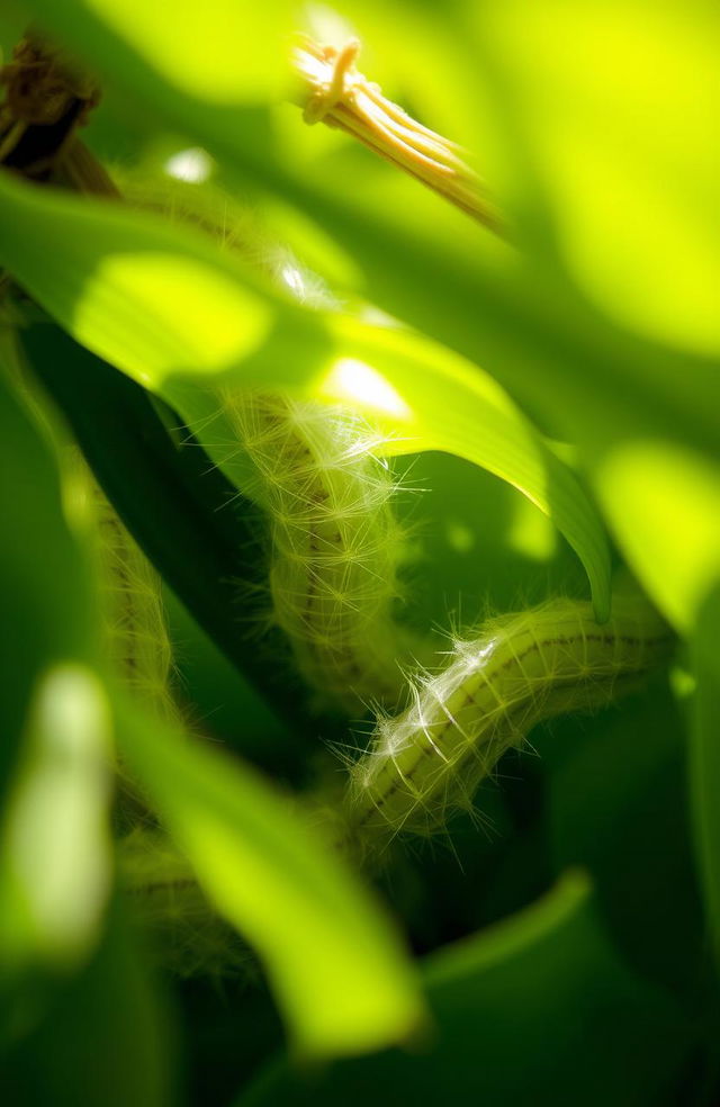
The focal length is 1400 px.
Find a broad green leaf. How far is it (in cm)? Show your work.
Pixel: (162, 495)
Opposite edges: (44, 323), (314, 728)
Size in pixels = √((314 - 44)² + (728 - 323)²) = 487 px
Physical size ≈ 3.7 cm
Depth = focal length · physical size / size in pixels = 1400 · 3.7 / 487 = 10.6 cm
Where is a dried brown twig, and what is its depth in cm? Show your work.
Pixel: (385, 126)
Opposite edges: (295, 52), (502, 225)
Size in pixels = √((502 - 295)² + (225 - 52)²) = 270 px
Physical size ≈ 1.7 cm
Depth = focal length · physical size / size in pixels = 1400 · 1.7 / 270 = 8.8 cm
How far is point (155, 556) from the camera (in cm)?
10.5
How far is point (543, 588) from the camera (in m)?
0.11
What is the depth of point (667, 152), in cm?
6.7
